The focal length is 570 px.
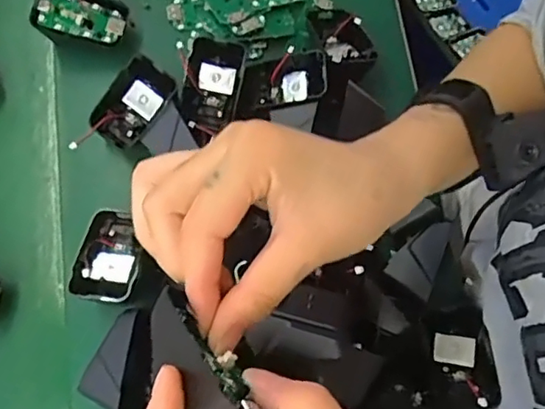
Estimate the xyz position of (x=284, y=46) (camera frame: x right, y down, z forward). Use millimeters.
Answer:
(11, -135, 479)

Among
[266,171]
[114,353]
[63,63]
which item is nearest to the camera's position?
[266,171]

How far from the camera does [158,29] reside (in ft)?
1.597

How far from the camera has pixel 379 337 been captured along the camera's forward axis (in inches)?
15.95

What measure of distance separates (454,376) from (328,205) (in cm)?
22.0

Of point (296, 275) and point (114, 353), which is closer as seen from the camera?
point (296, 275)

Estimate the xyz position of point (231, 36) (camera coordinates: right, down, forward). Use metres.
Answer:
(-0.034, -0.142, 0.475)

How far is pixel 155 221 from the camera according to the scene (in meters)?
0.239

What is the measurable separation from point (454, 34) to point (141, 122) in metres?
0.464

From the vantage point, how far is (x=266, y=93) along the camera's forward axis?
45.3 cm

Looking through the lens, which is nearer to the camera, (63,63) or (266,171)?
(266,171)

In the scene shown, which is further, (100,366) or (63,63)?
(63,63)

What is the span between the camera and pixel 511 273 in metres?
0.289

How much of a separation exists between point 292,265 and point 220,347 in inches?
1.72

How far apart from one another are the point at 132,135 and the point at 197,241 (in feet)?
0.791

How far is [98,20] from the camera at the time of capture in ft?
1.517

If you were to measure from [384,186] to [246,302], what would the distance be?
8.1 centimetres

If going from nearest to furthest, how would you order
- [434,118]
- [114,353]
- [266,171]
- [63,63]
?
[266,171]
[434,118]
[114,353]
[63,63]

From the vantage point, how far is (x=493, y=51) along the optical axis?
38.6 cm

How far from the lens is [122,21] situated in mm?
463

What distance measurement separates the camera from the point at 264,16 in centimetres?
48.1

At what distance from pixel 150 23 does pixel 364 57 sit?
0.609ft

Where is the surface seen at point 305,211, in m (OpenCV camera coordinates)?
(0.014, 0.003, 0.239)
